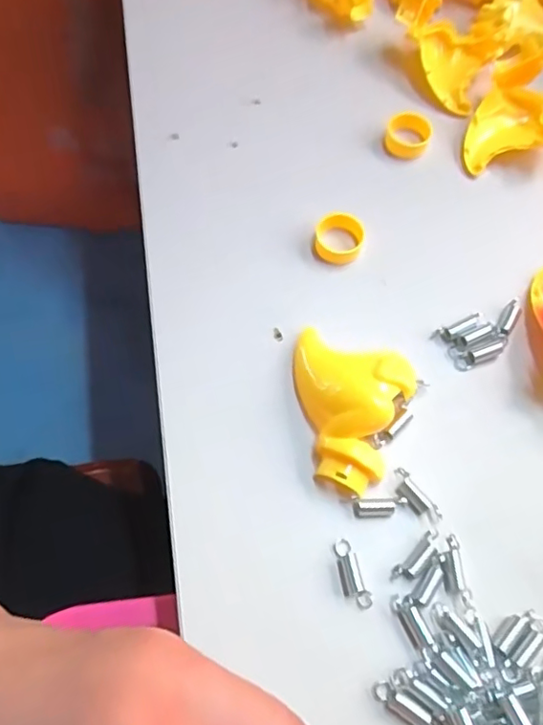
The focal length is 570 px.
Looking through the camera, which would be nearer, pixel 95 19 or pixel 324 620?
pixel 324 620

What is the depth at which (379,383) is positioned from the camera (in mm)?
251

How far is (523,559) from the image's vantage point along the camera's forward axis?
0.247 metres

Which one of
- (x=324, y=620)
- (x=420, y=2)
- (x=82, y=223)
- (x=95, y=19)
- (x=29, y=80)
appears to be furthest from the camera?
(x=82, y=223)

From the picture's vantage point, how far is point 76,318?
50.15 inches

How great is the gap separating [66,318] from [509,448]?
1167 mm

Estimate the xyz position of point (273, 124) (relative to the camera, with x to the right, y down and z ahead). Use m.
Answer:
(0.001, -0.141, 0.339)

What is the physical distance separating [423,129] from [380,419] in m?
0.184

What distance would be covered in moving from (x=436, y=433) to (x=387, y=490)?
38mm

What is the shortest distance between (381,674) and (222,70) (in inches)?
13.23

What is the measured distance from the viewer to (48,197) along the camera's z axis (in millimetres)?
1074

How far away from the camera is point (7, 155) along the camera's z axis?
97.6cm

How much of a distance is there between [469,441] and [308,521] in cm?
8.7

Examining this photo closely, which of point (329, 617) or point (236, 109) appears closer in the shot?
point (329, 617)

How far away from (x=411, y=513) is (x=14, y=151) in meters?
0.965

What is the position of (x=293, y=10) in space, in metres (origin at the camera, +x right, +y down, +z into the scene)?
(0.015, -0.230, 0.374)

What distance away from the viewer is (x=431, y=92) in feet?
1.123

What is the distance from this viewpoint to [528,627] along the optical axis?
0.231 meters

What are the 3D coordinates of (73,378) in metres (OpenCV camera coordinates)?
(-0.461, 0.037, 1.325)

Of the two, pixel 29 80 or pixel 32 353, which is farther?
pixel 32 353

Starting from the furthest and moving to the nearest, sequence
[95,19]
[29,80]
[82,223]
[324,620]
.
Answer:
[82,223]
[29,80]
[95,19]
[324,620]

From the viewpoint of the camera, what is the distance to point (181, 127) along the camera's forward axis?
0.331 metres

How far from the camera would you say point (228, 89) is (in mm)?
343
